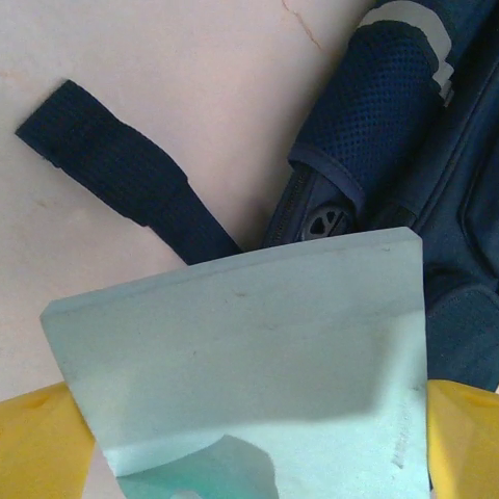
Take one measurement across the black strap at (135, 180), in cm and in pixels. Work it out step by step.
Actual size: about 2.9 cm
Endpoints: (113, 209), (160, 148)
Size in the image = sqrt((160 - 113)^2 + (209 - 148)^2) = 77 px
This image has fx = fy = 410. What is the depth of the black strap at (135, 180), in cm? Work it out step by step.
Depth = focal length * actual size / size in the image = 410 * 2.9 / 77 = 15.4 cm
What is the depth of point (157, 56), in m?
0.15
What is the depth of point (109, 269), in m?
0.17
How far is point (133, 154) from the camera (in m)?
0.14
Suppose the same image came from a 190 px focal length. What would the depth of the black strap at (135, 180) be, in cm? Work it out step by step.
Depth = focal length * actual size / size in the image = 190 * 2.9 / 77 = 7.2 cm
